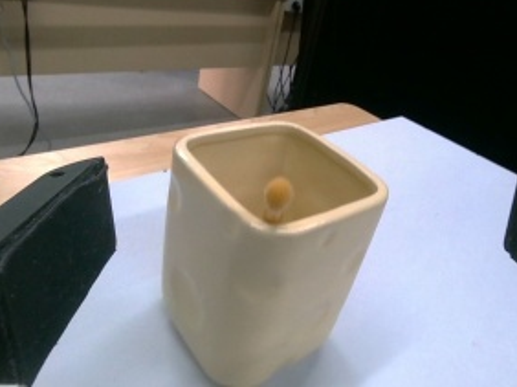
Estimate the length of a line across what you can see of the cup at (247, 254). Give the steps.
True size ≈ 13.5 cm
Endpoints: (201, 365), (300, 128)
Apparent size = sqrt((300 - 201)^2 + (365 - 128)^2) = 257 px
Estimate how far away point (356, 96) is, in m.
1.500
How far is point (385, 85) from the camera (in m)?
1.388
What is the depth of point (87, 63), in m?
1.456
